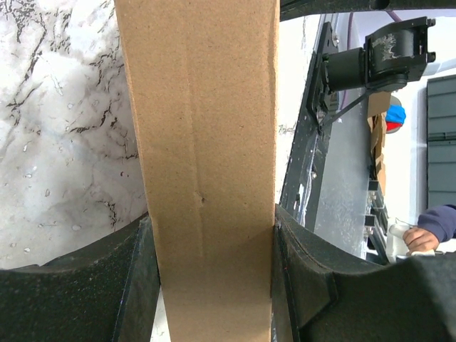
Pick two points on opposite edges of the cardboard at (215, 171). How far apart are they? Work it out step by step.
Actual size ≈ 4.8 cm
Edges: (142, 171), (273, 171)
Size in the image = 273 − 142 = 131 px
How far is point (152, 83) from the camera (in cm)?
9.0
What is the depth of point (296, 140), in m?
0.39
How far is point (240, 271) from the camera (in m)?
0.12
